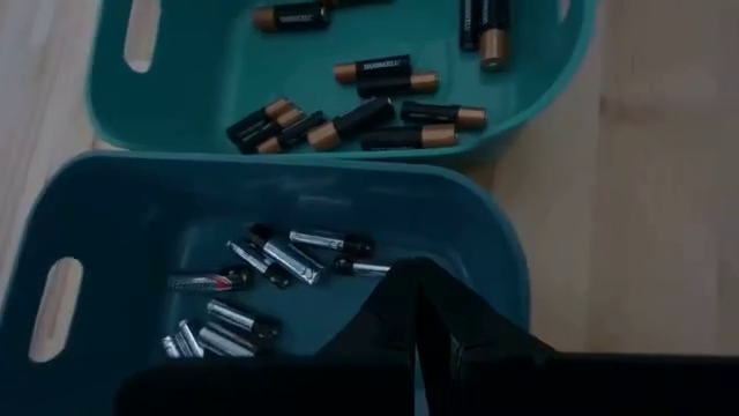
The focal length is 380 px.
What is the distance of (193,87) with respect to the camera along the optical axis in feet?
0.726

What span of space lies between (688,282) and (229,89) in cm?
26.6

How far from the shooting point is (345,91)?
220mm

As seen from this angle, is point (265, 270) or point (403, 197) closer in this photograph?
point (403, 197)

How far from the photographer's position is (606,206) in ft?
0.560

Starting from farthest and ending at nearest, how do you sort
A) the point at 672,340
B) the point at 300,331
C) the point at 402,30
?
the point at 402,30 → the point at 300,331 → the point at 672,340

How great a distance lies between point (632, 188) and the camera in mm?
169

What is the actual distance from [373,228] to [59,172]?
14.0 centimetres

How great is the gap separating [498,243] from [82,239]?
18.8cm

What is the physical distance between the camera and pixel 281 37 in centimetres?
24.1

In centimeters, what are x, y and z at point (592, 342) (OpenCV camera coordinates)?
(9.7, 5.8, 16.3)

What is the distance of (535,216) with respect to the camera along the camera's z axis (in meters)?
0.179

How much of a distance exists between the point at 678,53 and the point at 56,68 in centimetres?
42.3

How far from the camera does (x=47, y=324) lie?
0.830ft

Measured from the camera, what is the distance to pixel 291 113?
8.54 inches

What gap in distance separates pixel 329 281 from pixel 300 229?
0.032 metres

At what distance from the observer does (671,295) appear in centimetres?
15.8

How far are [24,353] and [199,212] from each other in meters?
0.098

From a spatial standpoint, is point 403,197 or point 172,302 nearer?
point 403,197

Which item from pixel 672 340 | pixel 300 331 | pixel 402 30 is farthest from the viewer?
pixel 402 30

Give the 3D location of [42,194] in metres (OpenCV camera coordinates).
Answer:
(-0.141, -0.007, 0.158)

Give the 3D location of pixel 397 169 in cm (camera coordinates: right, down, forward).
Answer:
(0.8, -1.3, 11.8)

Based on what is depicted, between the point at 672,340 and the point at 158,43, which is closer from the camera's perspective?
the point at 672,340
